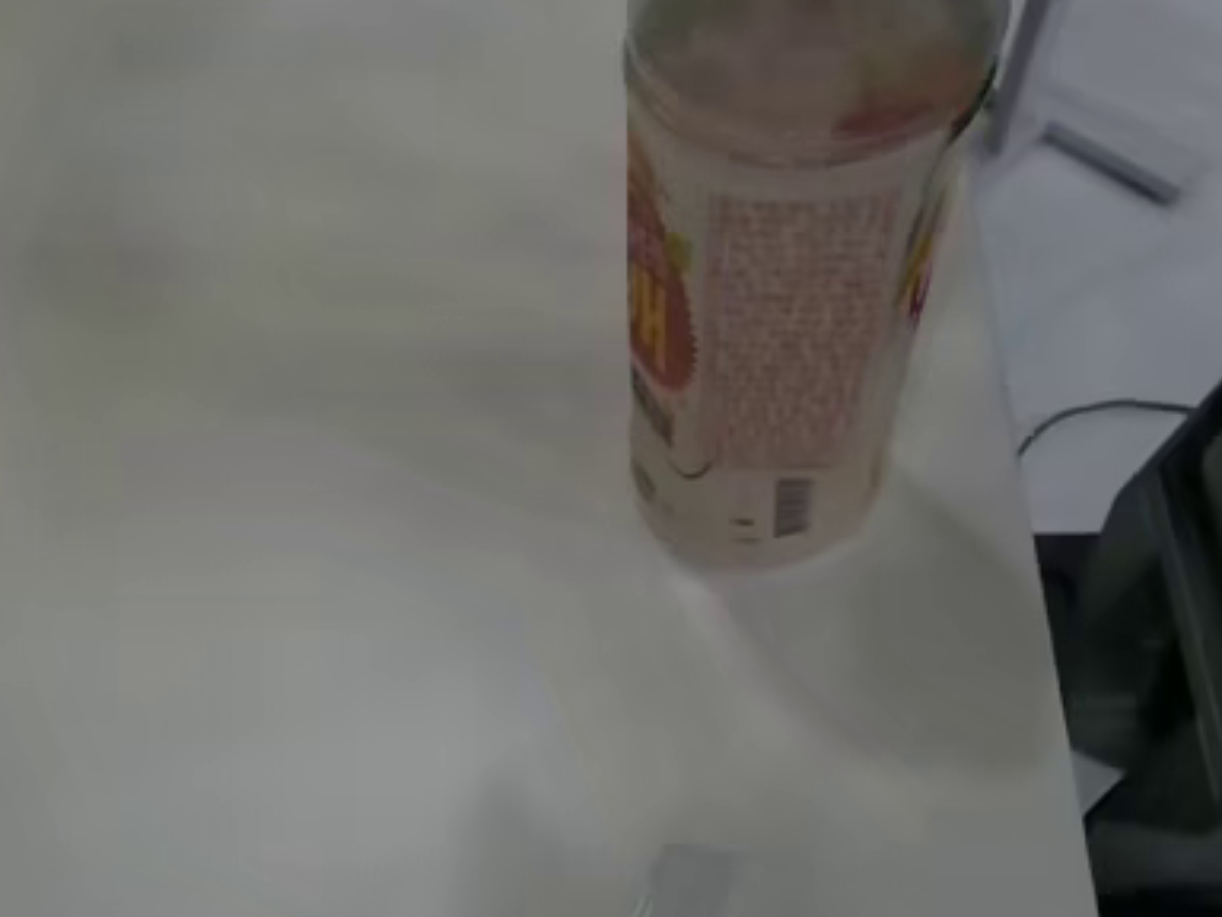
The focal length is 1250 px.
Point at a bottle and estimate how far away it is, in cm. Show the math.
Location: (806, 55)
Edges: (628, 92), (984, 92)
Apparent size = 984 - 628 = 356 px
True size ~ 6.2 cm
Depth = focal length * true size / apparent size = 1250 * 6.2 / 356 = 21.8 cm
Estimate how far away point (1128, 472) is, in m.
1.237
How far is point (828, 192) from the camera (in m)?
0.222
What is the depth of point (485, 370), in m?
0.384
